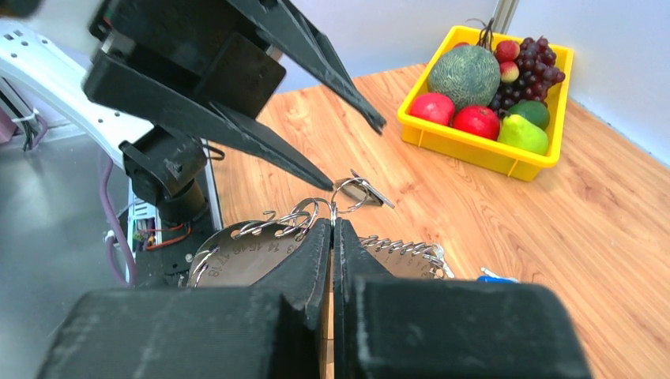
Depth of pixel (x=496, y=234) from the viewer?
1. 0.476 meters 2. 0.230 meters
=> 1.
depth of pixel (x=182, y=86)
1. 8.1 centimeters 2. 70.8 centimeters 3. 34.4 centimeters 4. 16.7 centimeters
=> 4.
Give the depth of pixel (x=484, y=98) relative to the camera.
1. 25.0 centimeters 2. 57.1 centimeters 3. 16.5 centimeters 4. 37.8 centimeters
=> 2.
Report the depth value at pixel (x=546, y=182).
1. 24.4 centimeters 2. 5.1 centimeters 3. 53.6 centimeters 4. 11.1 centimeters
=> 3.
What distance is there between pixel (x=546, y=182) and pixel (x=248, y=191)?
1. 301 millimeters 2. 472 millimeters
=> 2.
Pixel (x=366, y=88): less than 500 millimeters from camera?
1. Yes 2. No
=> 2.
